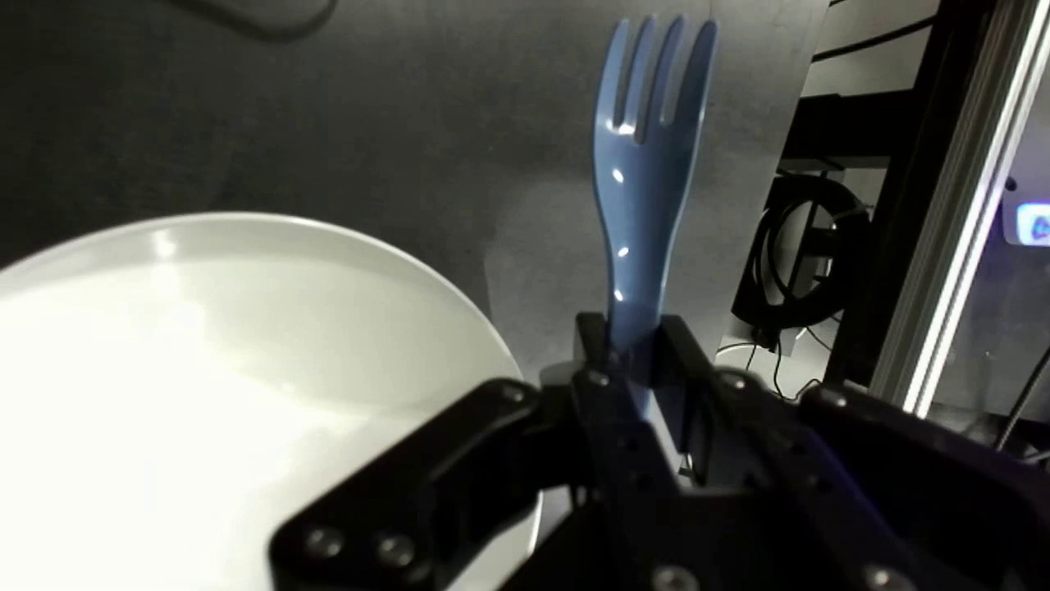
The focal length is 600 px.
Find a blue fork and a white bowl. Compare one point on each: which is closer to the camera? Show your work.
Blue fork: pixel (643, 165), depth ≈ 15.3 cm
White bowl: pixel (235, 345), depth ≈ 19.6 cm
Comparison: 15.3 < 19.6
Closer to the camera: blue fork
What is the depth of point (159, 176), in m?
0.203
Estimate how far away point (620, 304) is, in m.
0.159
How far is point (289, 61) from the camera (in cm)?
21.3
